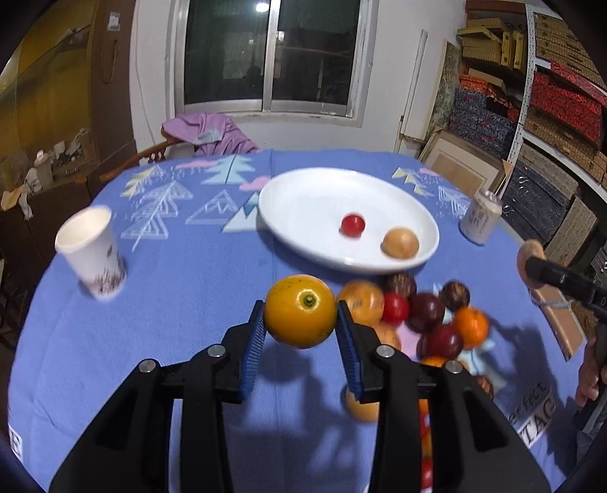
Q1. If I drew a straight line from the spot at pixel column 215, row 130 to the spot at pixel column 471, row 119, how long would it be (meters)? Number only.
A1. 1.531

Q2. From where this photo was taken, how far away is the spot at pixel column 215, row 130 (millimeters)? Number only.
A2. 886

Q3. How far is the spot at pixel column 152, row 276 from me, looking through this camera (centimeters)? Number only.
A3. 22.8

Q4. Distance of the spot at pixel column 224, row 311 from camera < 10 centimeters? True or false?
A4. false

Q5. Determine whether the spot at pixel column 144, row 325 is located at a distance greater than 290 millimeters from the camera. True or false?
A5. false

